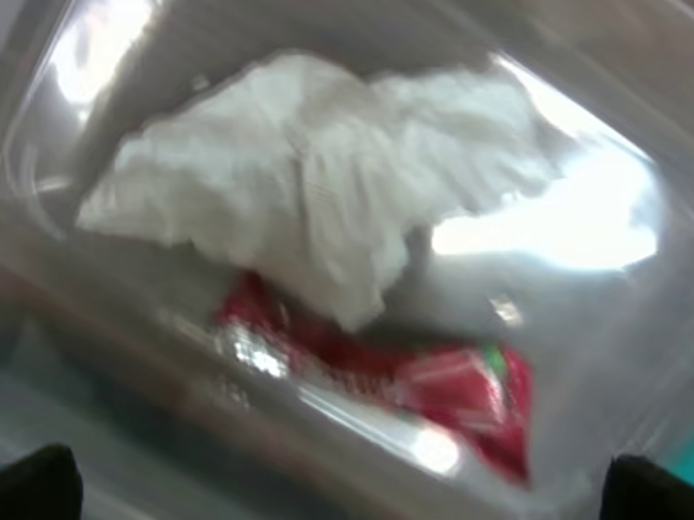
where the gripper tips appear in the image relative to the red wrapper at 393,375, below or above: Below
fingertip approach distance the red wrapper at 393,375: 11 cm
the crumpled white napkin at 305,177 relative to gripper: Left 1 cm, then up 1 cm, then forward 13 cm
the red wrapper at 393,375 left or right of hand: Right
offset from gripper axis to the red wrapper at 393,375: Right 2 cm, then down 6 cm
